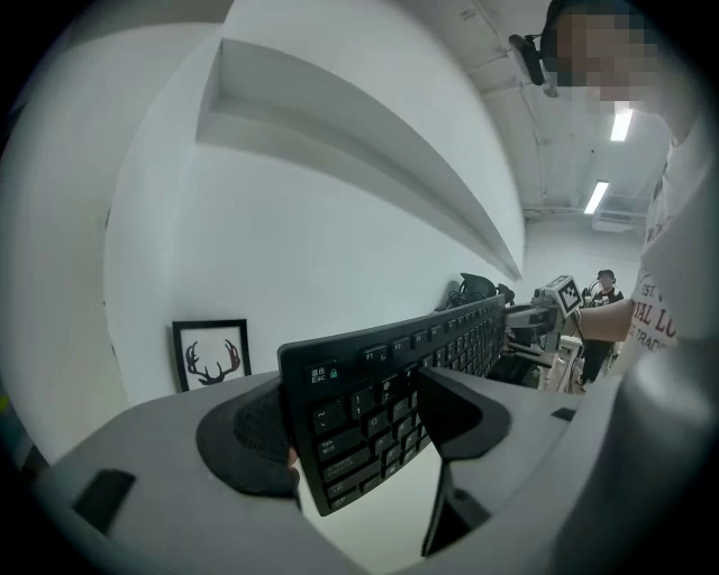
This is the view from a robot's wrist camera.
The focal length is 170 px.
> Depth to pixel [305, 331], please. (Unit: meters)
Approximately 0.410 m
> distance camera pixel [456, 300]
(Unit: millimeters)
Approximately 766 mm
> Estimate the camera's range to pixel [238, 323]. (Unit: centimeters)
Approximately 31.0 cm
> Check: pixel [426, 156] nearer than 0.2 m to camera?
No
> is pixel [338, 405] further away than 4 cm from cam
Yes
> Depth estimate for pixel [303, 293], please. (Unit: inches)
Approximately 15.6 in
